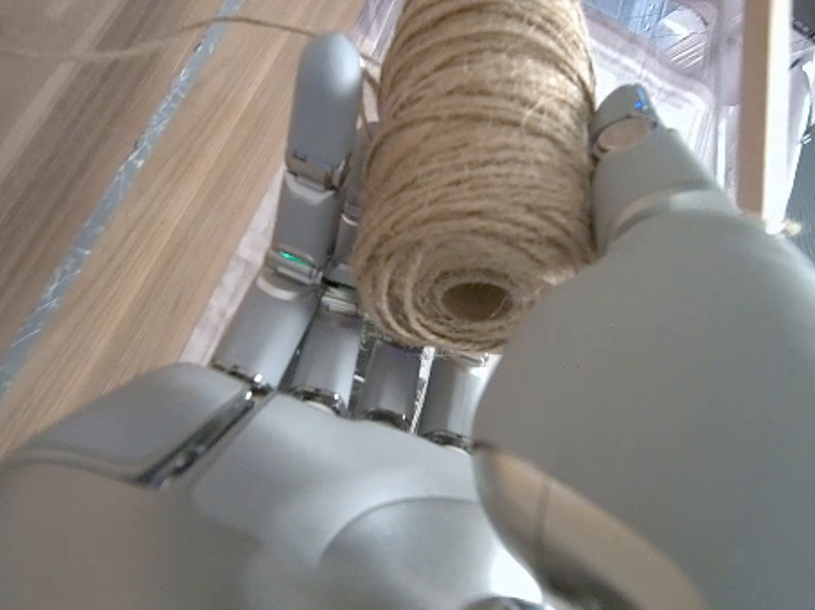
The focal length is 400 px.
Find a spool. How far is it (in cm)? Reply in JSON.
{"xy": [475, 159], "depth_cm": 8.2}
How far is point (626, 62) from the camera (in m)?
0.732
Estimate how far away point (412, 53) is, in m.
0.095
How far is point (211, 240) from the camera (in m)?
0.443
